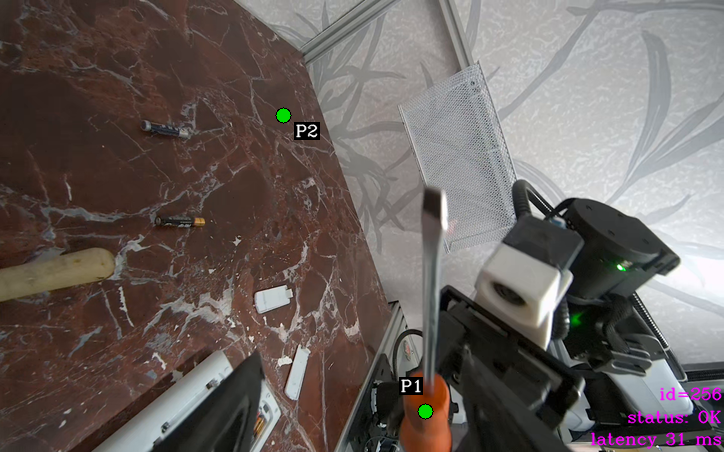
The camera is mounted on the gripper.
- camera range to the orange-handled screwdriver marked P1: 11.2 centimetres
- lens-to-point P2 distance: 50.1 centimetres
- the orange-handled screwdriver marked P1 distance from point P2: 51.1 centimetres
